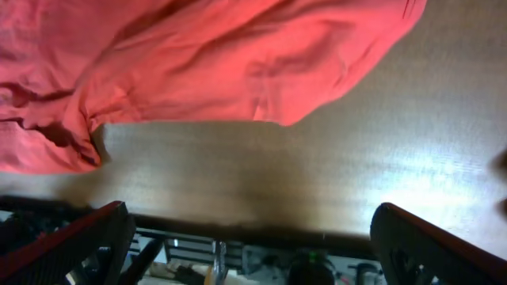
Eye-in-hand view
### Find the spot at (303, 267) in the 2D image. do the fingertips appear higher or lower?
Higher

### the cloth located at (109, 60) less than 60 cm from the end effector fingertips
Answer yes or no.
Yes

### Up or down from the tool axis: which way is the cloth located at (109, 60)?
Up

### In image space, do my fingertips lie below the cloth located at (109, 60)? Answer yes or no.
Yes

